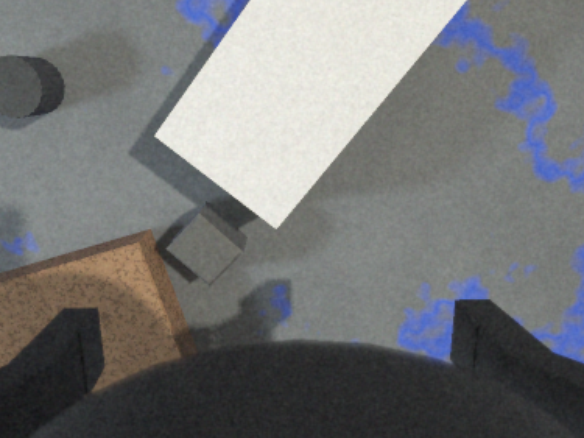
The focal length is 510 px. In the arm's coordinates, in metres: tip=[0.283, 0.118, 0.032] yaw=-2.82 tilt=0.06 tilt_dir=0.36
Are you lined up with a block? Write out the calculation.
Block: at (207, 243)
Where the gripper would land: (281, 230)
Offset right in the image ≈ -0.030 m
Offset up in the image ≈ 0.002 m
Image right, in the arm's axes = (cos(yaw), sin(yaw)) = (cos(-2.82), sin(-2.82)) = (-0.949, -0.316)
Image up, in the arm's axes = (-sin(yaw), cos(yaw)) = (0.316, -0.949)
Move = offset right × image right + offset up × image up = -0.030 × (-0.949, -0.316) + 0.002 × (0.316, -0.949) = (0.029, 0.008) m
Goal = tip + move = (0.283, 0.118) + (0.029, 0.008) = (0.312, 0.126) m
Distance to move = √(0.029² + 0.008²) = 0.030 m
Lined up (within 0.02 m)? 0.030 ≥ 0.02, so no
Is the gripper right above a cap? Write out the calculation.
Cap: at (22, 86)
Where the gripper would land: (281, 230)
Offset right in the image ≈ -0.100 m
Offset up in the image ≈ 0.065 m
Image right, in the arm's axes = (cos(yaw), sin(yaw)) = (cos(-2.82), sin(-2.82)) = (-0.949, -0.316)
Image up, in the arm's axes = (-sin(yaw), cos(yaw)) = (0.316, -0.949)
Move = offset right × image right + offset up × image up = -0.100 × (-0.949, -0.316) + 0.065 × (0.316, -0.949) = (0.115, -0.030) m
Goal = tip + move = (0.283, 0.118) + (0.115, -0.030) = (0.398, 0.088) m
Distance to move = √(0.115² + (-0.030)²) = 0.119 m
Lined up (within 0.02 m)? 0.119 ≥ 0.02, so no
